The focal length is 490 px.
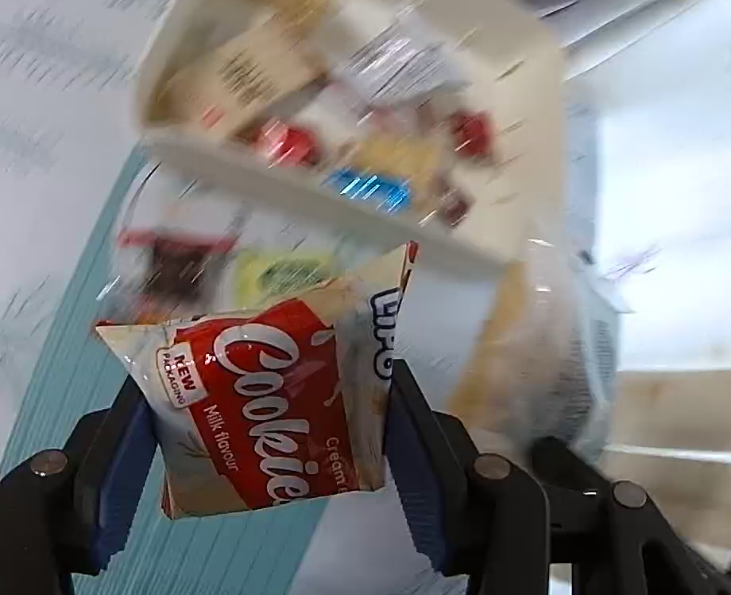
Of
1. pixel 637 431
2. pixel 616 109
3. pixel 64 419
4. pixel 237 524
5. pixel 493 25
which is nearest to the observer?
pixel 64 419

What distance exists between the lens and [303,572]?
0.335 m

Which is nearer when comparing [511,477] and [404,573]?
[511,477]

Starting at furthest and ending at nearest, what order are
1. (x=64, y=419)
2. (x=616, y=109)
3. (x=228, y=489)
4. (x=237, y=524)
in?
(x=616, y=109), (x=237, y=524), (x=64, y=419), (x=228, y=489)

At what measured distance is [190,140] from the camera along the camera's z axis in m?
0.242

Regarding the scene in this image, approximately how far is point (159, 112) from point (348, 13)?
0.213 metres

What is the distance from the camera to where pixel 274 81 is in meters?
0.324

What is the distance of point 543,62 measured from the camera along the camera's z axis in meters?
0.400

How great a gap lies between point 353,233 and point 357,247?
18mm

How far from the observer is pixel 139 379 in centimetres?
9.2

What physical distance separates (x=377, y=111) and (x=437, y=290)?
15.0 centimetres

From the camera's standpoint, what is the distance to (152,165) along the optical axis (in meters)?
0.311

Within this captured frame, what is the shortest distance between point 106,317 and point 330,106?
235 mm

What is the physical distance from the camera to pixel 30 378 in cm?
26.5

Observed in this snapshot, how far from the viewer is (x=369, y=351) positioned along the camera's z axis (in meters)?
0.100

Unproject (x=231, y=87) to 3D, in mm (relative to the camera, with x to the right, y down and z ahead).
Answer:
(-89, -145, 305)

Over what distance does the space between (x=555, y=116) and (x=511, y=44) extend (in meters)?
0.099

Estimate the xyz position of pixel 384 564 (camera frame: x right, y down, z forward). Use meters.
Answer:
(0.026, 0.221, 0.364)

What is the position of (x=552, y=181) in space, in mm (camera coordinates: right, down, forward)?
(153, -87, 366)

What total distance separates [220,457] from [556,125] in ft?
1.241

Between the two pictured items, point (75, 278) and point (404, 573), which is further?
point (404, 573)

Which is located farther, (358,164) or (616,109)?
(616,109)

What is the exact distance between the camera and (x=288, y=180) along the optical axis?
27.6 centimetres
